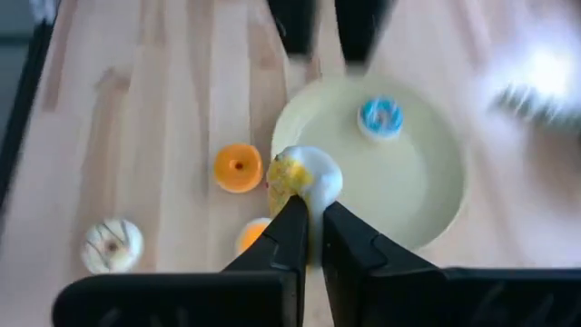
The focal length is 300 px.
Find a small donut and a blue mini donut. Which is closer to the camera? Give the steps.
Small donut: pixel (304, 177), depth ≈ 9.8 cm
Blue mini donut: pixel (381, 116), depth ≈ 30.7 cm
Compare the depths: 9.8 < 30.7
Closer: small donut
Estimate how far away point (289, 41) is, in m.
0.118
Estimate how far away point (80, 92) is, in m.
0.315
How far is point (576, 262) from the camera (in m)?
0.293
